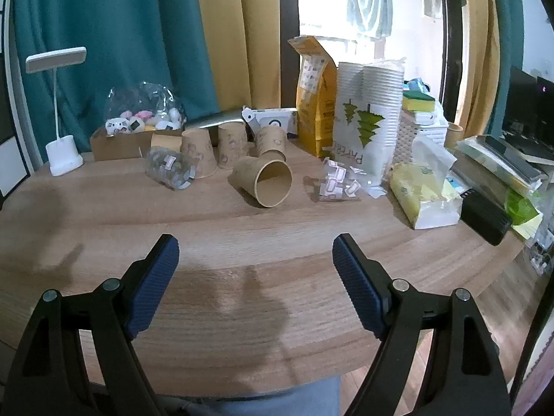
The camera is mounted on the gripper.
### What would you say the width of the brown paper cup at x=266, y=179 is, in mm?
I'd put it at 65 millimetres.

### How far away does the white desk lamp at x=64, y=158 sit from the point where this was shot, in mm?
I'd estimate 493 millimetres.

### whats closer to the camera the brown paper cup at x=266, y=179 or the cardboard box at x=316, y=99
The brown paper cup is the nearer one.

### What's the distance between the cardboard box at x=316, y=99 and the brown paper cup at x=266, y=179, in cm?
Somewhere around 21 centimetres.

